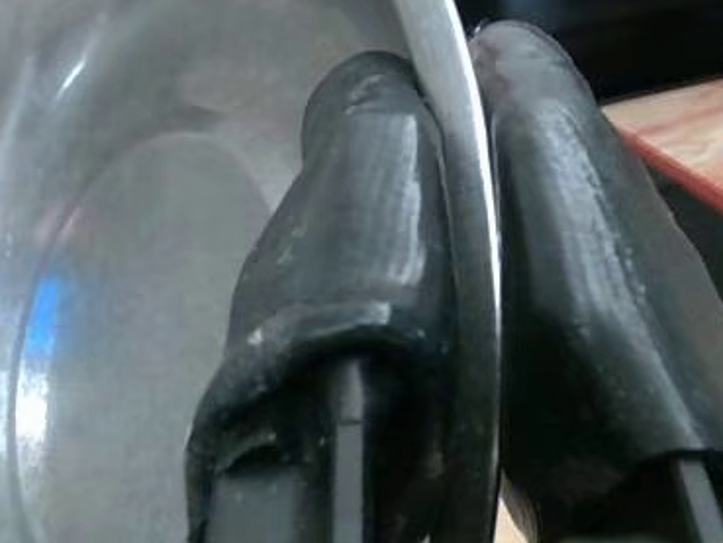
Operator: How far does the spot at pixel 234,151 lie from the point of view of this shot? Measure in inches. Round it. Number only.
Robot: 6
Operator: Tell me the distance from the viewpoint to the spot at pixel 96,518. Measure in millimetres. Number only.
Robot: 160
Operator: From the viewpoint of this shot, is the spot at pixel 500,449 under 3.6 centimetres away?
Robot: no
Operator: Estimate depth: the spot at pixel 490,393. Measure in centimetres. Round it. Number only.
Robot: 6
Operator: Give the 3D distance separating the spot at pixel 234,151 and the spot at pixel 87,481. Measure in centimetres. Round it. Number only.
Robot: 7
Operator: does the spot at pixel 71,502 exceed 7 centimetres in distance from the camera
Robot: yes
